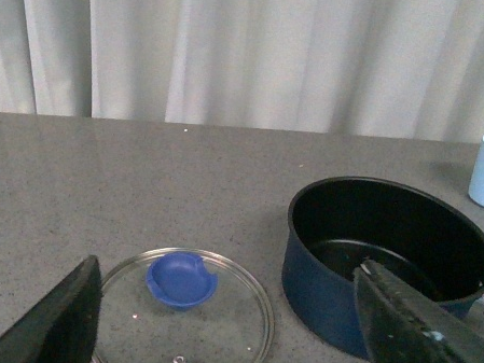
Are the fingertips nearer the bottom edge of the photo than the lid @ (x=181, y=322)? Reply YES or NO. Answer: NO
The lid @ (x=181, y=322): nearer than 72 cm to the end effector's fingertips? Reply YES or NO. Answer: YES
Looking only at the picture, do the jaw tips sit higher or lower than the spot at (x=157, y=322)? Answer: higher
